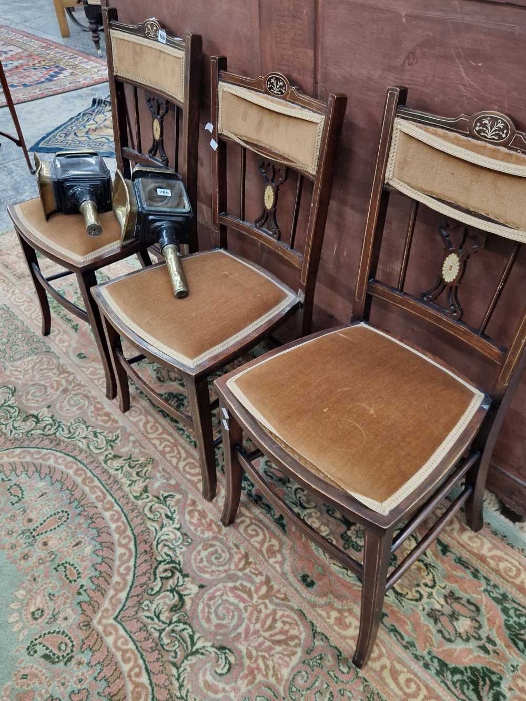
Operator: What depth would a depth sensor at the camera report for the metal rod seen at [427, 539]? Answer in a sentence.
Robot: The metal rod seen at [427, 539] lies at roughly 1.24 m from the camera.
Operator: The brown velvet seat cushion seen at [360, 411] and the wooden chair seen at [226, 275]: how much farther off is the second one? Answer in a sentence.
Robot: The depth offset of the wooden chair seen at [226, 275] relative to the brown velvet seat cushion seen at [360, 411] is 0.32 m.
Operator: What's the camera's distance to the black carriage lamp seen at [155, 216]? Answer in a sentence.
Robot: The black carriage lamp seen at [155, 216] appears at a camera distance of 1.47 m.
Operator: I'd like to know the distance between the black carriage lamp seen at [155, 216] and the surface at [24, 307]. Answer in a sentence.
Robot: The 3D distance between the black carriage lamp seen at [155, 216] and the surface at [24, 307] comes to 0.72 m.
